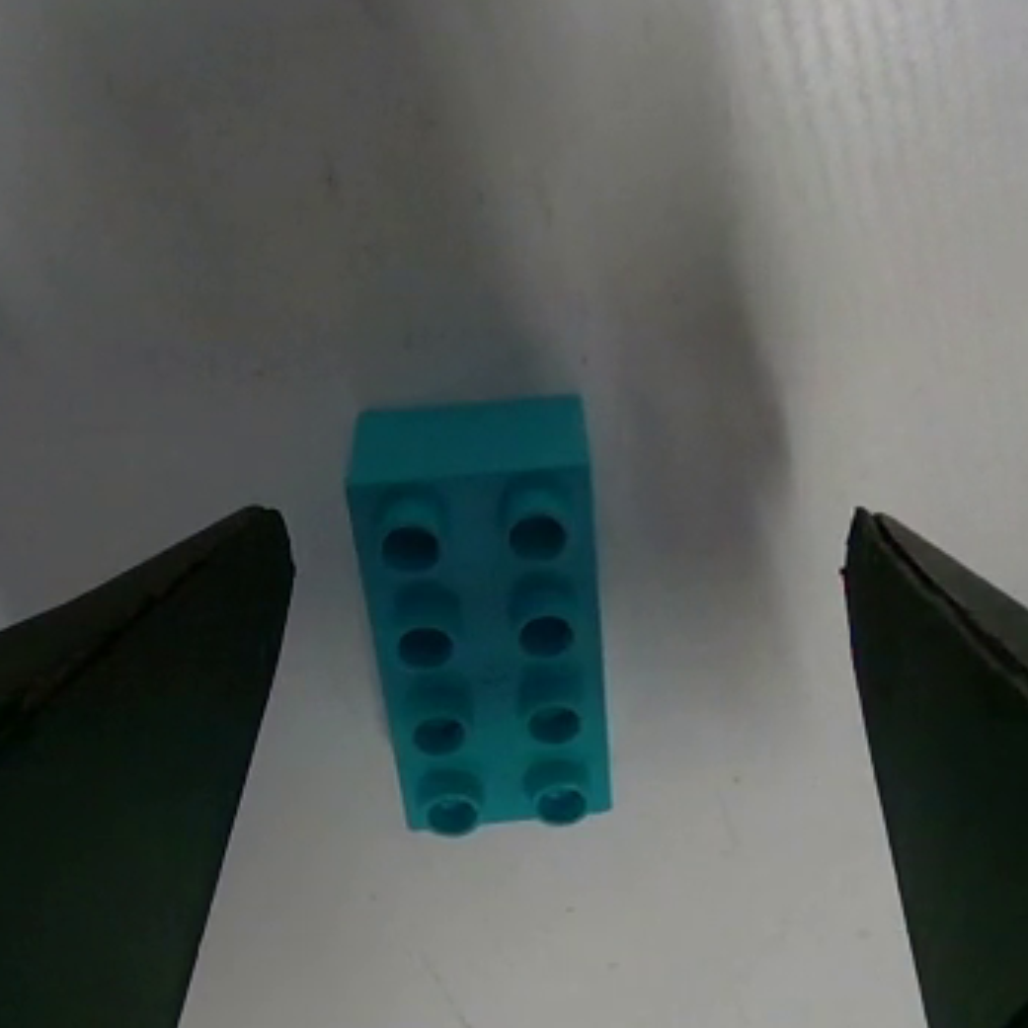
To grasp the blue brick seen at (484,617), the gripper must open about 30 millimetres.
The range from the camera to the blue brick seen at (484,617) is 157 millimetres.
